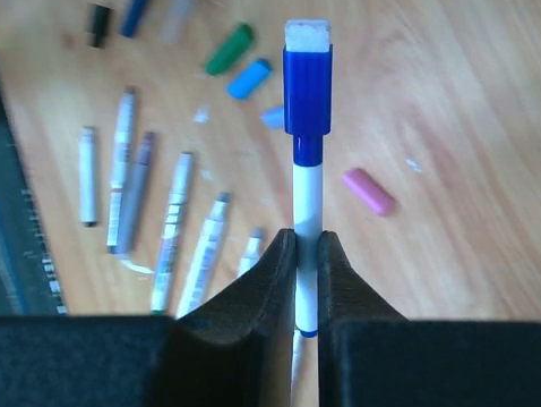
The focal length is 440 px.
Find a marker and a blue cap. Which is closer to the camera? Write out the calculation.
Marker: pixel (123, 128), depth ≈ 34.4 cm
Blue cap: pixel (247, 81), depth ≈ 28.3 cm
Compare the depths: 28.3 < 34.4
Closer: blue cap
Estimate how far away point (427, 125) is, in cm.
23.8
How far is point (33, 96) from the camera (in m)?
0.416
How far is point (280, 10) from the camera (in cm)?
28.0
